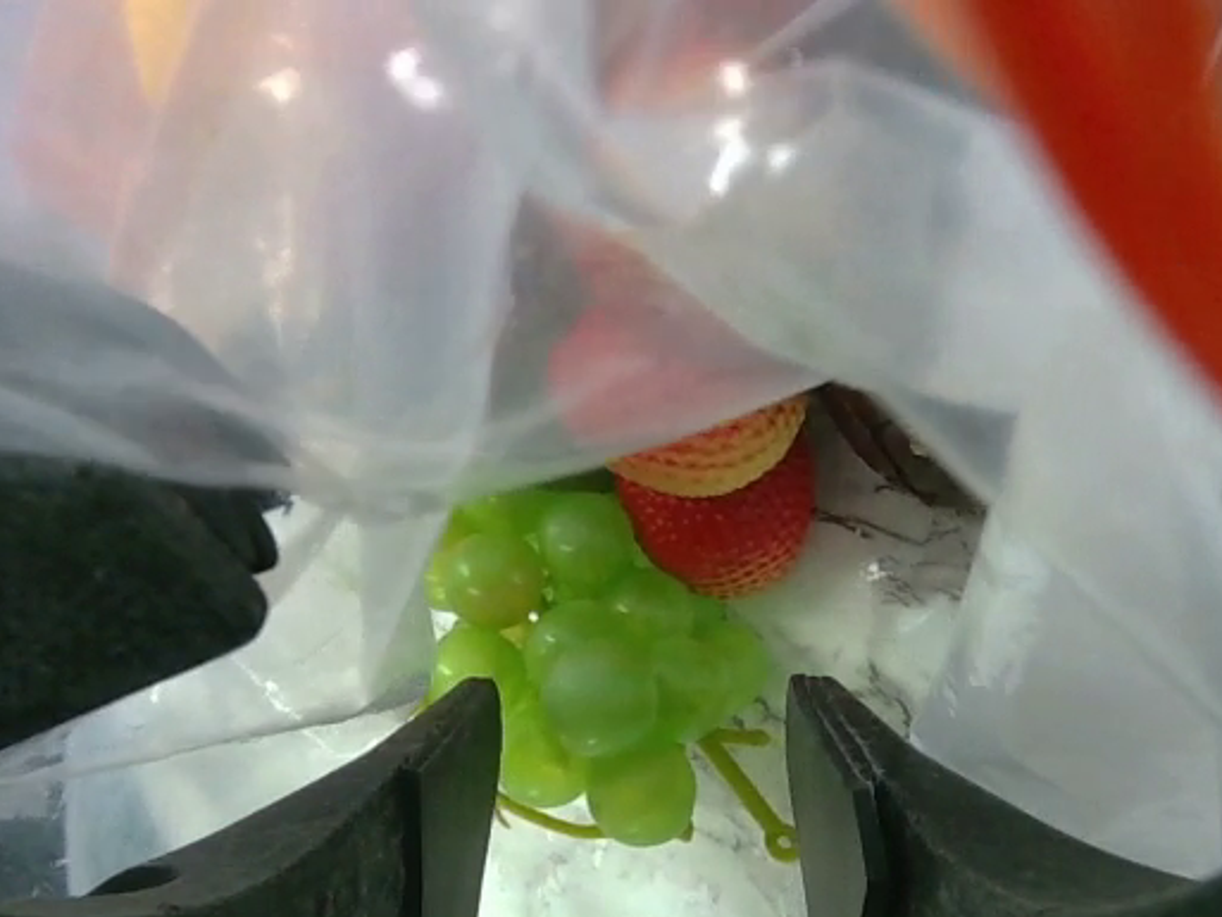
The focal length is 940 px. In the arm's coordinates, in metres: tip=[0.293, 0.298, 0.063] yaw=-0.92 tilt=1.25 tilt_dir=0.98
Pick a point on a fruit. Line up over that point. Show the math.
Fruit: at (725, 546)
Spot straight below the gripper: (642, 691)
Gap right in the picture ≈ 0.007 m
Gap up in the picture ≈ 0.025 m
Picture right, in the arm's axes = (cos(yaw), sin(yaw)) = (cos(-0.92), sin(-0.92)) = (0.606, -0.796)
Picture up, in the arm's axes = (-sin(yaw), cos(yaw)) = (0.796, 0.606)
Move = gap right × picture right + gap up × picture up = 0.007 × (0.606, -0.796) + 0.025 × (0.796, 0.606) = (0.024, 0.010) m
Goal = tip + move = (0.293, 0.298) + (0.024, 0.010) = (0.317, 0.308) m
Length of the move = √(0.024² + 0.010²) = 0.026 m
Already lined up (within 0.02 m)? 0.026 ≥ 0.02, so no
